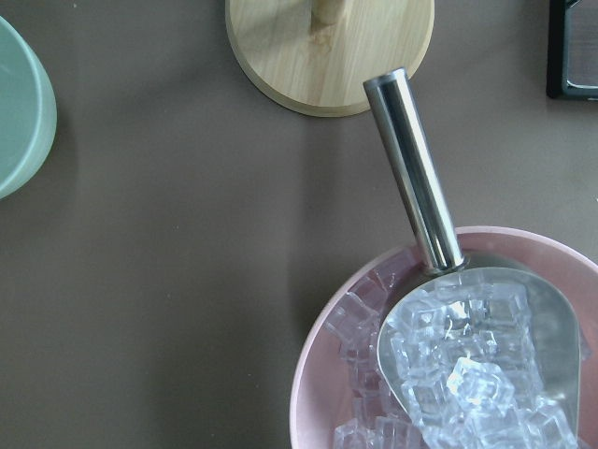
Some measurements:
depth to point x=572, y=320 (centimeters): 21.0
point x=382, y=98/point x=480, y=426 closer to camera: point x=382, y=98
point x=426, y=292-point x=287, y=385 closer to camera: point x=426, y=292
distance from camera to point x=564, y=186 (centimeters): 32.3
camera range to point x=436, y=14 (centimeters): 32.0
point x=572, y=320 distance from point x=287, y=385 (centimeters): 19.7
